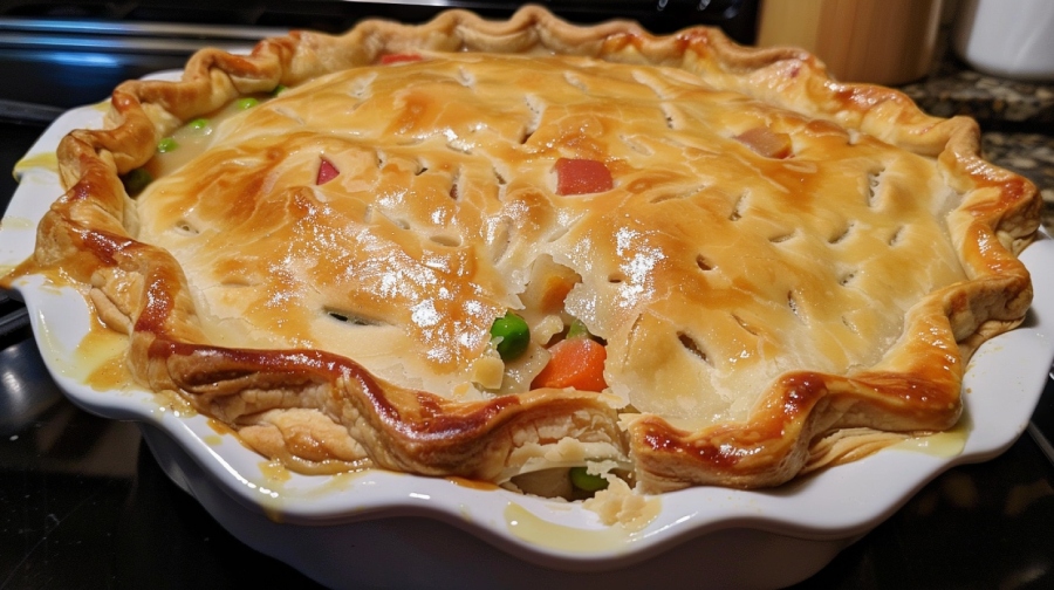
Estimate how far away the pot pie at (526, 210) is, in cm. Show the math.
Endpoints: (38, 222), (1034, 287)
Physical size: about 24.3 cm
Size in pixels = sqrt((1034 - 38)^2 + (287 - 222)^2) = 998 px
Focal length: about 890 px
Distance = focal length * physical size / size in pixels = 890 * 24.3 / 998 = 21.7 cm
